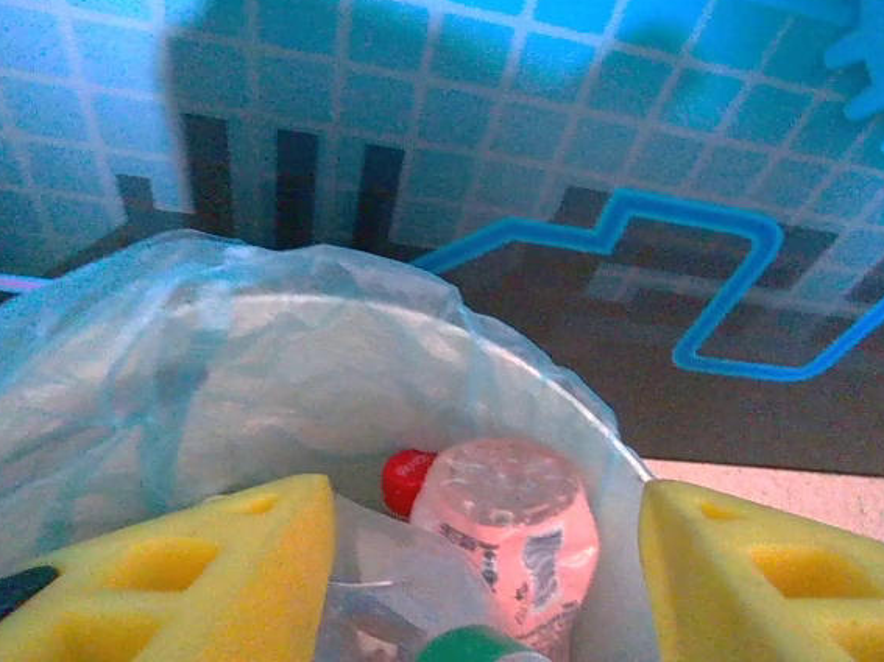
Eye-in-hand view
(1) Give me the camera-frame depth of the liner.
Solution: about 243mm
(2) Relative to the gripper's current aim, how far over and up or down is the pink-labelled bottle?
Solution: right 10mm; down 87mm
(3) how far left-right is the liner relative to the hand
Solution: left 78mm
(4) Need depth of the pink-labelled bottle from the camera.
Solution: about 199mm
